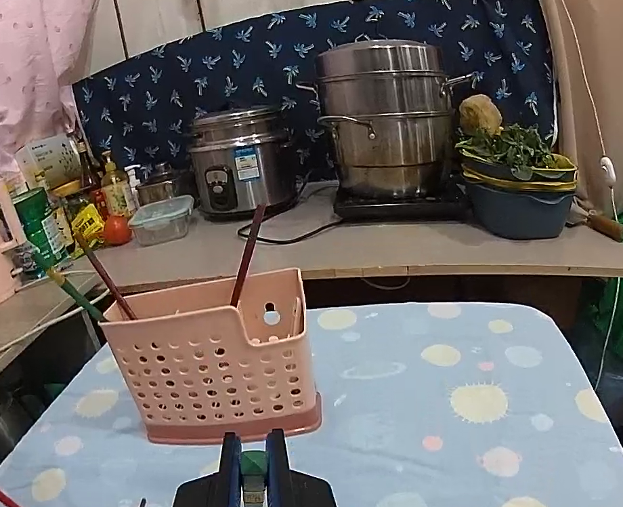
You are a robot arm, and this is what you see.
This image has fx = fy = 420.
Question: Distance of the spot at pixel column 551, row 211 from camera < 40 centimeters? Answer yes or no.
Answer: no

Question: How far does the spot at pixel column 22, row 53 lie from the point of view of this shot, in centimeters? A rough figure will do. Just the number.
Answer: 92

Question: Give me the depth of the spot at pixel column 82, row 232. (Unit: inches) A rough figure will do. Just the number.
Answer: 41

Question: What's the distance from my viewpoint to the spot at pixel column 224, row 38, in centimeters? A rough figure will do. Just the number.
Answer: 109

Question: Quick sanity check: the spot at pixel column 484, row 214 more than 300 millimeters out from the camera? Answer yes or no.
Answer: yes

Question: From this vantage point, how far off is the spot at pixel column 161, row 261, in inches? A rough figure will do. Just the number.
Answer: 32

